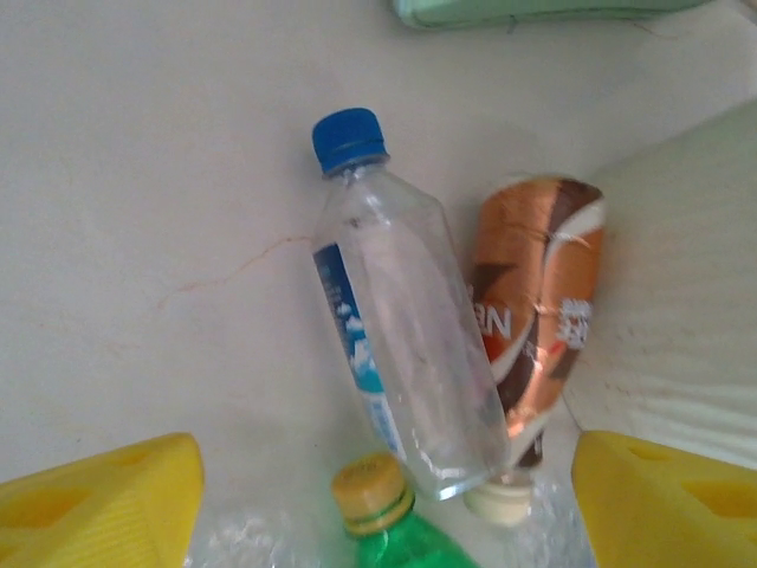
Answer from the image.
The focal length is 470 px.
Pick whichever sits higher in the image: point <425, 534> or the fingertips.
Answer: the fingertips
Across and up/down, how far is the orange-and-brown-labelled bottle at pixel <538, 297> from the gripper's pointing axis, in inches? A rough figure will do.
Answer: 3 inches to the right, 1 inch down
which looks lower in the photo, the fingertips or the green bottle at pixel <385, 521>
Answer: the green bottle at pixel <385, 521>
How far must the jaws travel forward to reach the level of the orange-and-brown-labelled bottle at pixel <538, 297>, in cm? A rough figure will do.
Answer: approximately 11 centimetres
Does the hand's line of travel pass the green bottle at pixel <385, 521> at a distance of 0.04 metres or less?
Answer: nope
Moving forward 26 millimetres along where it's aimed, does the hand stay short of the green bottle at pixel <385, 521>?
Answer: yep
